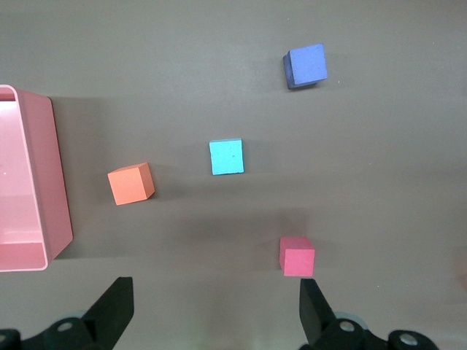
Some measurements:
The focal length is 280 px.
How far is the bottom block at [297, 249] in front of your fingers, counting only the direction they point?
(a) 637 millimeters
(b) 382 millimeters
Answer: b
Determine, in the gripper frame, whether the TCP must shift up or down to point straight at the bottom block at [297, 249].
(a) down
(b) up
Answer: a
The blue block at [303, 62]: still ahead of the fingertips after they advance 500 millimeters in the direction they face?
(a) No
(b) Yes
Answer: a
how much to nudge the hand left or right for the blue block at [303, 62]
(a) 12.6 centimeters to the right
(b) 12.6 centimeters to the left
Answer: a
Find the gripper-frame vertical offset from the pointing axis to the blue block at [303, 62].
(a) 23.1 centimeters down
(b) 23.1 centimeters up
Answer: b
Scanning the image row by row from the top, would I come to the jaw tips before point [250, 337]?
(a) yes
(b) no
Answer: a
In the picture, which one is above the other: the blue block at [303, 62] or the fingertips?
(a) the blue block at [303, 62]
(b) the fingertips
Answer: a
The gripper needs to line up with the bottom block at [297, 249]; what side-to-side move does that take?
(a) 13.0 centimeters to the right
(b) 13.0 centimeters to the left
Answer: a
